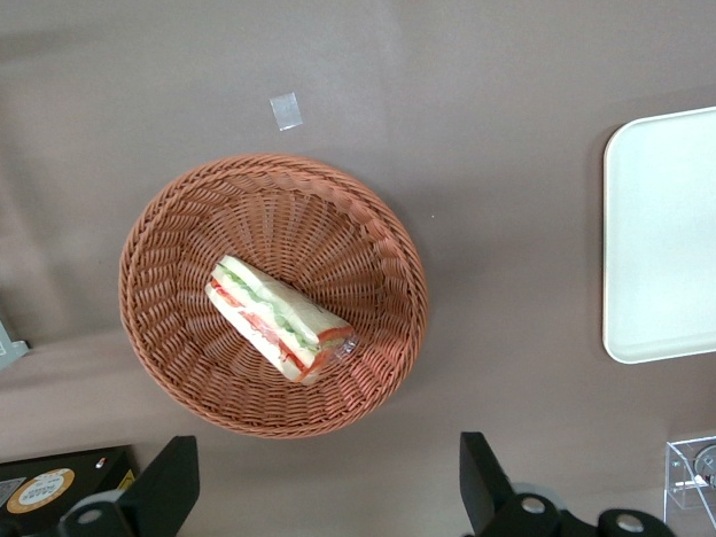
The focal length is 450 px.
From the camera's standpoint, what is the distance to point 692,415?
526mm

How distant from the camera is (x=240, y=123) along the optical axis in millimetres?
430

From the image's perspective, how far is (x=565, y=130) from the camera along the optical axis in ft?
1.413

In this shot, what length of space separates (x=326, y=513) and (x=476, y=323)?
0.322 m

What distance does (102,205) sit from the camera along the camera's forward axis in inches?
17.84

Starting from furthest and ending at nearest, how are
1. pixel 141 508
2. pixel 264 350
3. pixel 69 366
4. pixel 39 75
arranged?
pixel 69 366, pixel 39 75, pixel 264 350, pixel 141 508

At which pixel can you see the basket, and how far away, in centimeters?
(171, 341), 46.5 centimeters

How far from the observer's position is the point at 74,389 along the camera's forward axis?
1.694 feet

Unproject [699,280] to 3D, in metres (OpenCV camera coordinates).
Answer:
(0.364, 0.013, 0.471)

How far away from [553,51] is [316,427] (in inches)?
17.05

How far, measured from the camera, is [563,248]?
0.465 m

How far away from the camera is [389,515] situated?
57.3cm

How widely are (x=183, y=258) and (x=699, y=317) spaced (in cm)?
55.9

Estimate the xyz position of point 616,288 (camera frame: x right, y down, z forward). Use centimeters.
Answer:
(27.8, 2.2, 47.5)

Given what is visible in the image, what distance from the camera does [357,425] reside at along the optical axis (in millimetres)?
530

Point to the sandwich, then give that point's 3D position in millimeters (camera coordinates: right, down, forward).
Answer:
[280, 319], at (-67, 45, 387)

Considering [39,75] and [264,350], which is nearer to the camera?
[264,350]

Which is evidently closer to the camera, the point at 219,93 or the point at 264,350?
the point at 264,350

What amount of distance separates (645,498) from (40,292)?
0.770m
